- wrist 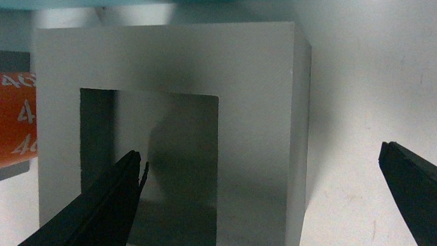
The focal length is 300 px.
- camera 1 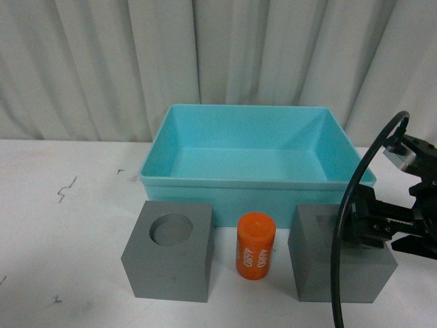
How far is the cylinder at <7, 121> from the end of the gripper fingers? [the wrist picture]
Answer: 11 centimetres
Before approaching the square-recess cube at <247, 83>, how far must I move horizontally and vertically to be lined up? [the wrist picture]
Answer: 0 centimetres to the left, 3 centimetres up
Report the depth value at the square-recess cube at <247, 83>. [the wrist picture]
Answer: 8 centimetres
